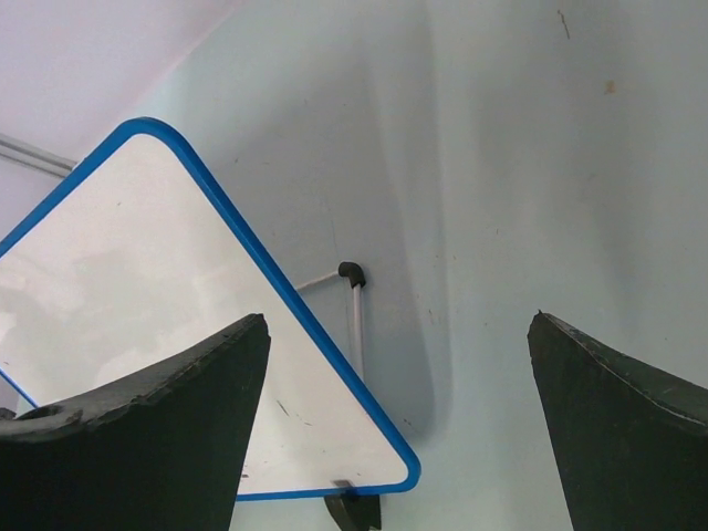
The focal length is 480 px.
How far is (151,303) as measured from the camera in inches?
9.52

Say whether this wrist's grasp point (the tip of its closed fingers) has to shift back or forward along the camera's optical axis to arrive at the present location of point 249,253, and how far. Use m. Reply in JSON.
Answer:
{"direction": "forward", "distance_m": 0.045}

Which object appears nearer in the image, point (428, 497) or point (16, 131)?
point (428, 497)

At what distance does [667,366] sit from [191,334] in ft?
0.715

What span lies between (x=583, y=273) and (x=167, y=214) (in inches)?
7.46

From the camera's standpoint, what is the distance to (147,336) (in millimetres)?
260

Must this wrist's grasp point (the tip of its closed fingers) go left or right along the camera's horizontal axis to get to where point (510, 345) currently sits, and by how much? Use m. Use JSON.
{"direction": "right", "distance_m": 0.066}

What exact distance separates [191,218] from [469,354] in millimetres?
154

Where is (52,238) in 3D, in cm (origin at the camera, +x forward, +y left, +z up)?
(24.7, 14.7, 1.3)

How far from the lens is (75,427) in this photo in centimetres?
6.9

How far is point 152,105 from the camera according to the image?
71.1cm

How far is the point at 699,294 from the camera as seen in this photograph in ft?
0.607

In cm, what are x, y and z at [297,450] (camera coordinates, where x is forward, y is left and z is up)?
(26.0, 3.0, -10.0)

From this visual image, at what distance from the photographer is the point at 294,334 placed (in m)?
0.209

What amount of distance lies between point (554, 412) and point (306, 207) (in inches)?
11.76

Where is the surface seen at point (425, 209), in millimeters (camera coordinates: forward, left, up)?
(302, -46, 36)

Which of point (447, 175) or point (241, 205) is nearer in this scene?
point (447, 175)

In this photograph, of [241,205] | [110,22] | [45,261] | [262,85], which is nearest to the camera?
[45,261]

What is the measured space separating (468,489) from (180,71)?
0.649 metres

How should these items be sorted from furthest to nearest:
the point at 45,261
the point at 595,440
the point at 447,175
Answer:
1. the point at 447,175
2. the point at 45,261
3. the point at 595,440

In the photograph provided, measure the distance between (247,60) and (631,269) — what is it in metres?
0.473

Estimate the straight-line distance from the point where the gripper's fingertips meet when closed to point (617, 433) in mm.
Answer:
75

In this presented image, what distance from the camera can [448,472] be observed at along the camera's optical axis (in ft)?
0.797

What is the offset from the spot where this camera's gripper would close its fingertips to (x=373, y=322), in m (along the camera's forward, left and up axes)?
(0.159, 0.001, -0.019)

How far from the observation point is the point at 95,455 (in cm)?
7.0

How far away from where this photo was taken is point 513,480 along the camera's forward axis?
219 millimetres

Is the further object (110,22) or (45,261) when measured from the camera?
(110,22)
